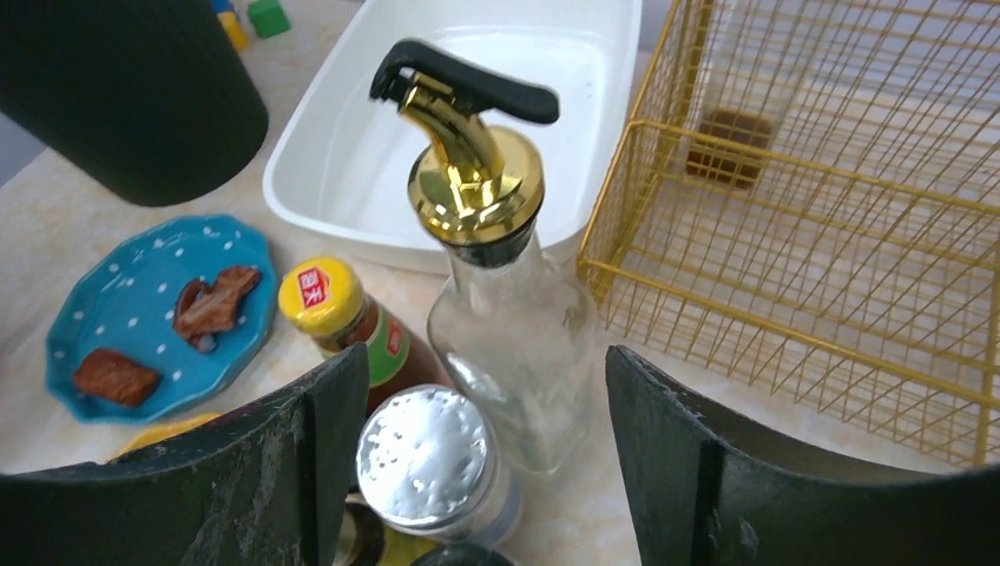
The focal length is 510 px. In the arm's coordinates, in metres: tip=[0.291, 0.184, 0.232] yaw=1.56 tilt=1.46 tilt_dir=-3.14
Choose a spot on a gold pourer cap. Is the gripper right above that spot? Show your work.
Gold pourer cap: at (477, 179)
Where the gripper would land: (537, 505)
Gap right in the image ≈ 0.005 m, after correcting for the viewing angle (in raw pixels, the point is left of the landing spot)
Gap up in the image ≈ 0.025 m
Image right, in the arm's axes = (cos(yaw), sin(yaw)) = (cos(1.56), sin(1.56)) = (0.011, 1.000)
Image up, in the arm's axes = (-sin(yaw), cos(yaw)) = (-1.000, 0.011)
Move = gap right × image right + gap up × image up = 0.005 × (0.011, 1.000) + 0.025 × (-1.000, 0.011) = (-0.025, 0.005) m
New position = tip + move = (0.291, 0.184) + (-0.025, 0.005) = (0.266, 0.189) m
Distance to move = √((-0.025)² + 0.005²) = 0.025 m
Lined up (within 0.02 m)? 0.025 ≥ 0.02, so no
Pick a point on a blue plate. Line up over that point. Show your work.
Blue plate: at (116, 313)
Where the gripper would land: (537, 505)
Gap right in the image ≈ -0.362 m
Gap up in the image ≈ 0.164 m
Image right, in the arm's axes = (cos(yaw), sin(yaw)) = (cos(1.56), sin(1.56)) = (0.011, 1.000)
Image up, in the arm's axes = (-sin(yaw), cos(yaw)) = (-1.000, 0.011)
Move = gap right × image right + gap up × image up = -0.362 × (0.011, 1.000) + 0.164 × (-1.000, 0.011) = (-0.168, -0.360) m
New position = tip + move = (0.291, 0.184) + (-0.168, -0.360) = (0.123, -0.176) m
Distance to move = √((-0.168)² + (-0.360)²) = 0.397 m
Lined up before moving (within 0.02 m)? 0.397 ≥ 0.02, so no
